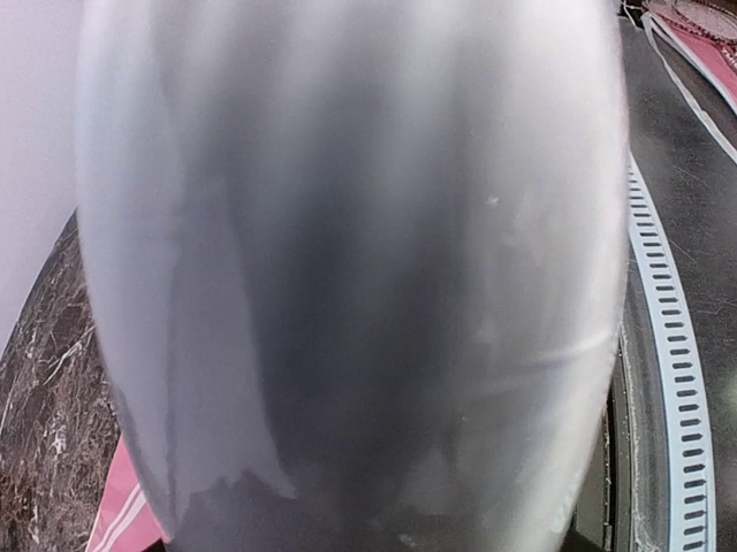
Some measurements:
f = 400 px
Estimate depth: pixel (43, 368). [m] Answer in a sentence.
Pixel (43, 368) lies at roughly 0.383 m from the camera.
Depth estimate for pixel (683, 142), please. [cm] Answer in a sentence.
The distance from the camera to pixel (683, 142) is 31.9 cm.
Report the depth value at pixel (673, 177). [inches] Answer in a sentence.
Seen from the camera, pixel (673, 177) lies at a depth of 11.8 in.
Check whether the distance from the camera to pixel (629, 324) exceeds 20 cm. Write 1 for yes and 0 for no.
1
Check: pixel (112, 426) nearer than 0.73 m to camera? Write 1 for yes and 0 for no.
1
